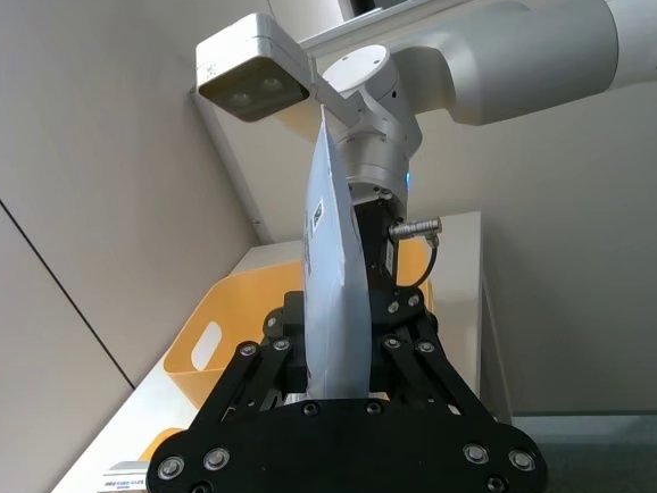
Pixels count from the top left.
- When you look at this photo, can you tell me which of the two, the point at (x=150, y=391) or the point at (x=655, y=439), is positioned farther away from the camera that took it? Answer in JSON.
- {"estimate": "point at (x=655, y=439)"}
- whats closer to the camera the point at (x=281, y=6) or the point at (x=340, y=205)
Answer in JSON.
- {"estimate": "point at (x=340, y=205)"}
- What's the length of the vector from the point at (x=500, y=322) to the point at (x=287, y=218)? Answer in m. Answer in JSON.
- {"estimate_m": 0.491}
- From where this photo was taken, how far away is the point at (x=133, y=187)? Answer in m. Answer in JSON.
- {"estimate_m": 0.674}
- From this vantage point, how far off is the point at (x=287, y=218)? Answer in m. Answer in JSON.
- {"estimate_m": 0.925}
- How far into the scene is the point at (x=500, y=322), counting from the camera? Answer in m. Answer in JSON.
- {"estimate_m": 0.929}
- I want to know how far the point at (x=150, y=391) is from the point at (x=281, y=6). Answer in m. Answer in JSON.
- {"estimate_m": 1.086}
